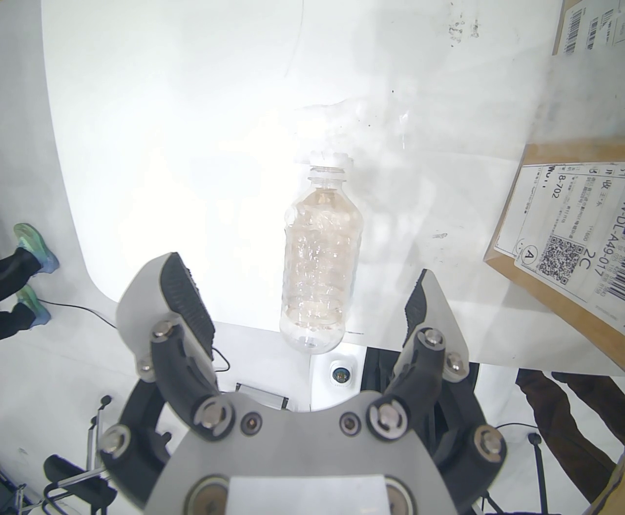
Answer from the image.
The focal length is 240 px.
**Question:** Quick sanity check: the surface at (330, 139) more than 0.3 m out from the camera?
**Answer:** no

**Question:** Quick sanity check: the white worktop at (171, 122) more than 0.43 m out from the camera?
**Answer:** no

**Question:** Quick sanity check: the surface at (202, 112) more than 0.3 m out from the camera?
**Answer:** no

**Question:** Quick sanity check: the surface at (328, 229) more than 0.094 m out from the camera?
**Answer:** yes

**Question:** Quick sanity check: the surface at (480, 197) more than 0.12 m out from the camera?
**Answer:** yes

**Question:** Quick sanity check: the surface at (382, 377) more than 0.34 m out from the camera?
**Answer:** yes

